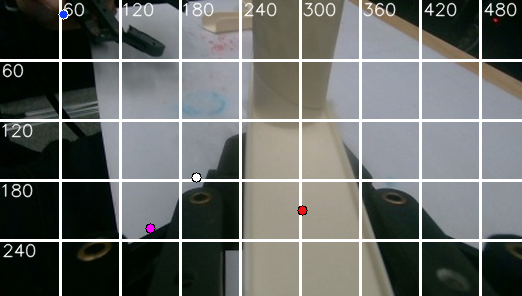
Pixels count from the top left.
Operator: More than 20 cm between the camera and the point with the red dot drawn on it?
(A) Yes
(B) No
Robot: (B)
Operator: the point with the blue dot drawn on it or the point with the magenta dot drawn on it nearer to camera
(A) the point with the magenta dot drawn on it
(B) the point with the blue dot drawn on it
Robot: (A)
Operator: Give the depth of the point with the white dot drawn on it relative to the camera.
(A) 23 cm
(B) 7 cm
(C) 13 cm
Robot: (A)
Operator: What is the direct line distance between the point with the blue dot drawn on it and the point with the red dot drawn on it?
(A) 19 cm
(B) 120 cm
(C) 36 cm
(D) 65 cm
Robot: (C)
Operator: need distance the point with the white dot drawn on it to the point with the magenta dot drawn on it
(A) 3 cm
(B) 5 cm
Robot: (B)
